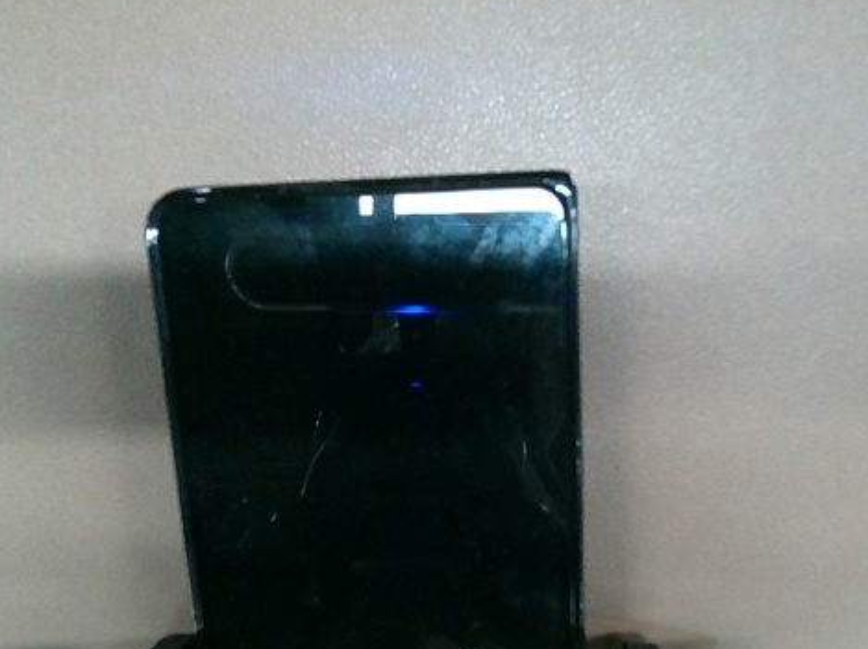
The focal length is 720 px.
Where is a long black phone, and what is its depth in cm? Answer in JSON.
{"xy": [376, 485], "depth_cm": 12.2}
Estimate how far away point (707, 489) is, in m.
0.141
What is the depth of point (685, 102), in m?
0.126
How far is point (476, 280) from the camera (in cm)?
11.4
